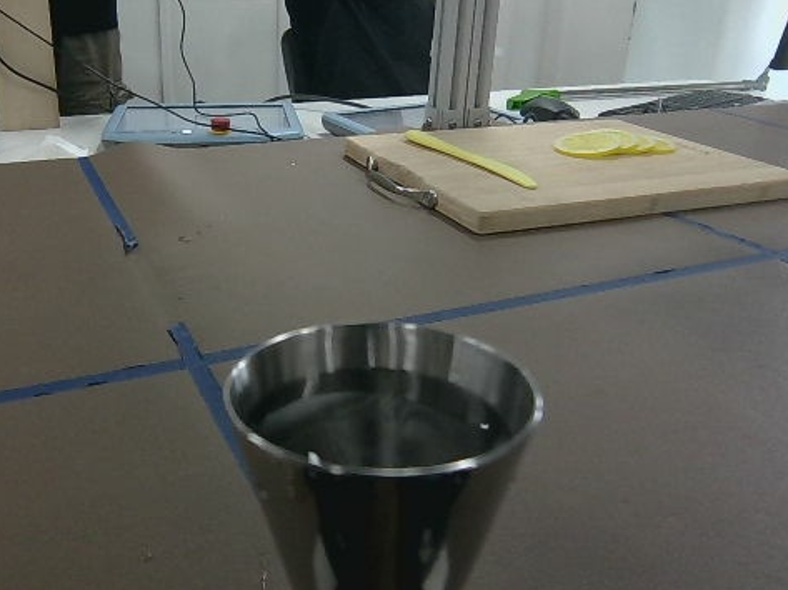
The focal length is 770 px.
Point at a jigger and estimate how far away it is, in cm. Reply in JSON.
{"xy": [384, 432], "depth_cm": 18.7}
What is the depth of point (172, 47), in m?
2.607
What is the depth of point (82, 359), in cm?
37.6
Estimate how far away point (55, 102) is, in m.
1.269
